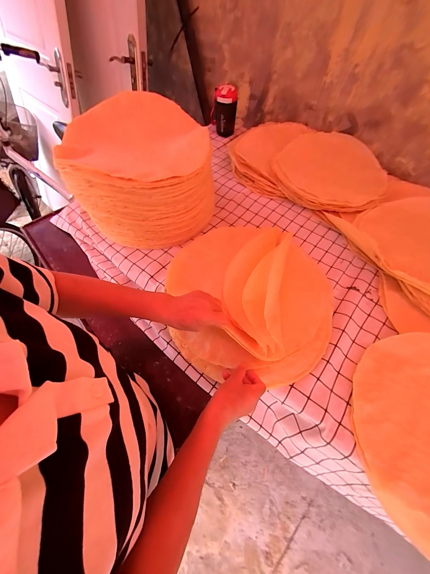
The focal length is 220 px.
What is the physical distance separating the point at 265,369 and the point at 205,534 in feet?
3.137

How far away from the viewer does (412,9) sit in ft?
1.771

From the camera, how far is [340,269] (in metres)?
0.570

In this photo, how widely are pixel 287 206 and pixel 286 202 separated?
21 millimetres

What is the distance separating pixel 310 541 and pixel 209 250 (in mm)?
1209

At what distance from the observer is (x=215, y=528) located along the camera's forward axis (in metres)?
0.883

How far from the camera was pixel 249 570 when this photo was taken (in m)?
0.823

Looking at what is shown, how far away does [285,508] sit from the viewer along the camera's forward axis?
904 millimetres

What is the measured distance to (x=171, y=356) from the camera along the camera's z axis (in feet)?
1.600

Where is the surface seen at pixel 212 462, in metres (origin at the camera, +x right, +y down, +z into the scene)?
(-0.010, 0.797, 0.980)

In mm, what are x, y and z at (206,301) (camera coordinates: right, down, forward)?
(-15, 26, 379)

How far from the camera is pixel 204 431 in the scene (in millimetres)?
313

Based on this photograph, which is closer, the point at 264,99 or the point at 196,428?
the point at 196,428

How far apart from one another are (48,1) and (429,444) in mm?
1780

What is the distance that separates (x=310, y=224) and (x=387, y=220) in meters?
0.197

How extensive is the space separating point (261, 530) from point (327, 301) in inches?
40.38

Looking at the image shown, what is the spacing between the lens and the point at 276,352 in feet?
1.356

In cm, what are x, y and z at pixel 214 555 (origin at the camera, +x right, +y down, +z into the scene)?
(-0.2, 105.0, 84.6)

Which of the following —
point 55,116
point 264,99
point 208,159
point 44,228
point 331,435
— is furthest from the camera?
point 55,116

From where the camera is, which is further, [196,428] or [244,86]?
[244,86]

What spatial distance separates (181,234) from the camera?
1.943ft

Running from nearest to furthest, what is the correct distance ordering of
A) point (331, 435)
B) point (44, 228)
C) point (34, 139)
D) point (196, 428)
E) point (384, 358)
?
point (196, 428) → point (331, 435) → point (384, 358) → point (44, 228) → point (34, 139)

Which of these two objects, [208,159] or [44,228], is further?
[44,228]
